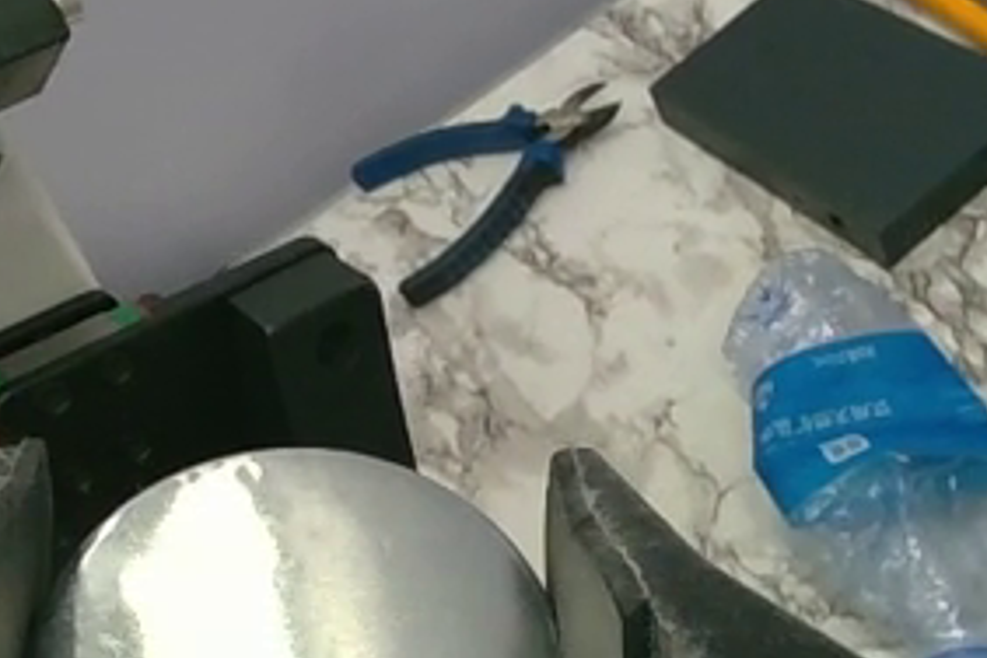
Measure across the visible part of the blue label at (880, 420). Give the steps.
Real span ≈ 8.7 cm
Edge pixels: (754, 444), (981, 401)
Span in pixels = sqrt((981 - 754)^2 + (444 - 401)^2) = 231 px
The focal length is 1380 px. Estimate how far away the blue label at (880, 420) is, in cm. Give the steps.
Depth = focal length * real span / span in pixels = 1380 * 8.7 / 231 = 52.0 cm
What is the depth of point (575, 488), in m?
0.134
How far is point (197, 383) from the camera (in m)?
0.208
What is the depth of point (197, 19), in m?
0.734
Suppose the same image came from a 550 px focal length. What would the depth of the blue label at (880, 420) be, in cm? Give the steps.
Depth = focal length * real span / span in pixels = 550 * 8.7 / 231 = 20.7 cm
